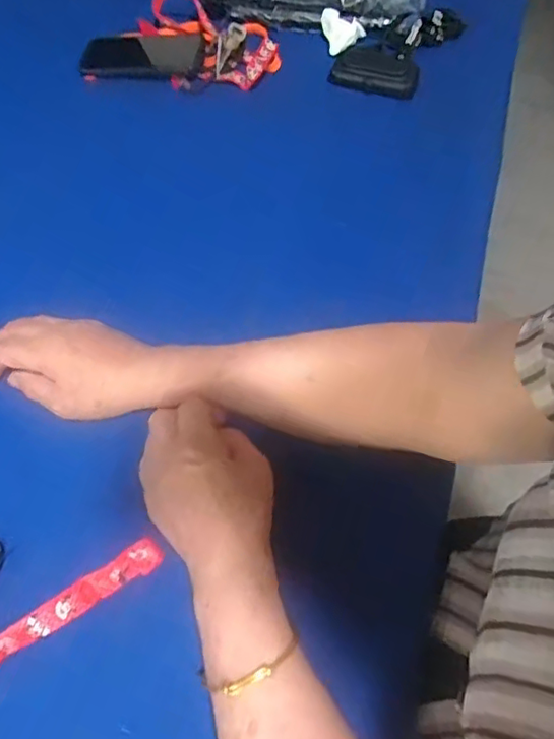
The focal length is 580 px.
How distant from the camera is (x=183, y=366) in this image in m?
0.473

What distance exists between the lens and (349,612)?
0.446 meters

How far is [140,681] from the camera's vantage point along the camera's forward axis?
1.335ft

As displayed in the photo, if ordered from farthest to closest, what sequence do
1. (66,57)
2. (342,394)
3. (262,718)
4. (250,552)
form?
(66,57)
(342,394)
(250,552)
(262,718)

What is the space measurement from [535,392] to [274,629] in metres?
0.206

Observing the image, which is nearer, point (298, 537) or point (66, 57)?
point (298, 537)

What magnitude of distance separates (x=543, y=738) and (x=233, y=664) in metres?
0.173

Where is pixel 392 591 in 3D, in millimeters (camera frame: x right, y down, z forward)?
(84, 159, 447)

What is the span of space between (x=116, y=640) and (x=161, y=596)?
0.039 m

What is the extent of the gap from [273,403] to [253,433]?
3.1 centimetres

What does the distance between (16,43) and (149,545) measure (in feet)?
2.534

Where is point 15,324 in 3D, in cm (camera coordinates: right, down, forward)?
(-22.7, -4.1, 50.1)

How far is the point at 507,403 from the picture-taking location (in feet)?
1.242

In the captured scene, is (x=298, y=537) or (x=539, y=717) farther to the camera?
(x=298, y=537)

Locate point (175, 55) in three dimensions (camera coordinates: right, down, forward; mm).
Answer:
(-150, -462, 811)

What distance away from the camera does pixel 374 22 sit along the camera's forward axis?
80.0 cm

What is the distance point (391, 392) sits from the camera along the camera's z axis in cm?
42.5

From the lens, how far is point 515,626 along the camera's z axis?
281 mm

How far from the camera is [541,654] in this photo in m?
0.265

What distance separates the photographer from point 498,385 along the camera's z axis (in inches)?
15.02

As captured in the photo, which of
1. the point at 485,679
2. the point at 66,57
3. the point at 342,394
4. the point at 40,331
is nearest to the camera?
the point at 485,679

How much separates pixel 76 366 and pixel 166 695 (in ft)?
0.794

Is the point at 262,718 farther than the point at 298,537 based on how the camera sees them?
No
